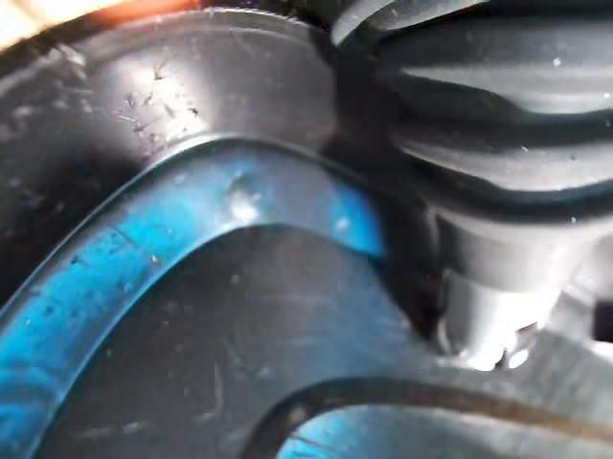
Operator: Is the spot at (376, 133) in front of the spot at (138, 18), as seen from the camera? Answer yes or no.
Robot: No
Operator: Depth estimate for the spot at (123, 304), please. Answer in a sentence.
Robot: The spot at (123, 304) sits 72mm from the camera.
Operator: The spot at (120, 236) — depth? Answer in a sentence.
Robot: The spot at (120, 236) has a depth from the camera of 72mm.
